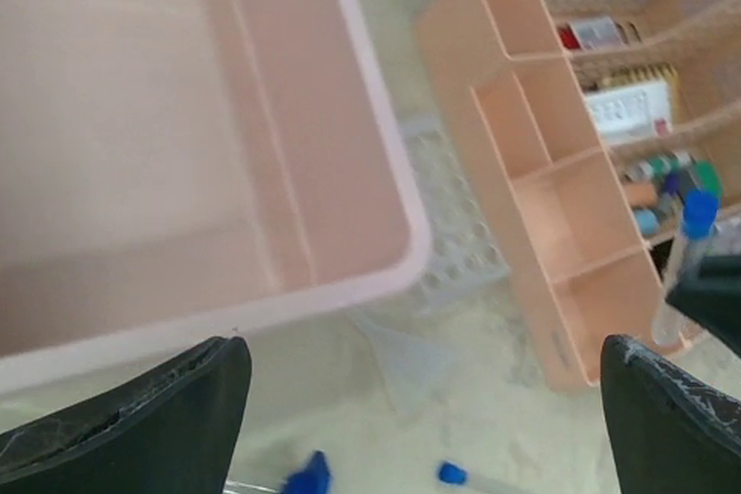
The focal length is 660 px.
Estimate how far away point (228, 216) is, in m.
0.411
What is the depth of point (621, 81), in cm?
61.9
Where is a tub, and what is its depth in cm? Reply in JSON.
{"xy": [110, 169], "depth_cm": 38.1}
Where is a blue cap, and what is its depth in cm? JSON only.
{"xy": [700, 202], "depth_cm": 25.1}
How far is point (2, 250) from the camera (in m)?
0.339
